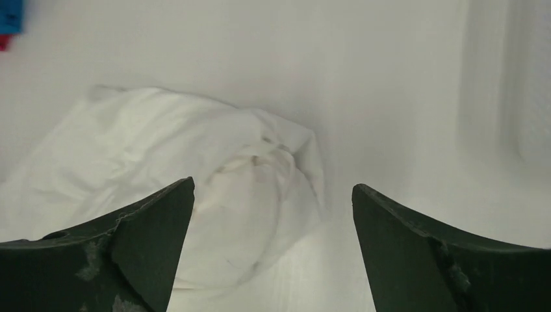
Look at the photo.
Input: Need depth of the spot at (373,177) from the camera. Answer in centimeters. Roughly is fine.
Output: Approx. 31 centimeters
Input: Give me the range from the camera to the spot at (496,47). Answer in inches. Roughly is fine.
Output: Approx. 12 inches
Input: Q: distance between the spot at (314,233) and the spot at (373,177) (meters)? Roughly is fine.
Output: Approx. 0.09 meters
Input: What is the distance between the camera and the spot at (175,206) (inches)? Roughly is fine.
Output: Approx. 5 inches
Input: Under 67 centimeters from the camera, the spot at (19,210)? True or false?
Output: True
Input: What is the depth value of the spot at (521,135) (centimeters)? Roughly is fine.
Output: Approx. 29 centimeters
